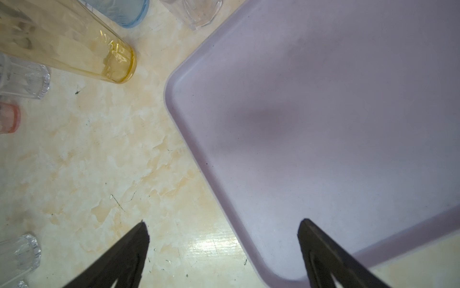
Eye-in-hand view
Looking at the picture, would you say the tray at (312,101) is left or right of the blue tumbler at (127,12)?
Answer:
right
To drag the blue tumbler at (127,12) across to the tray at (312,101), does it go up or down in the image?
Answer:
down
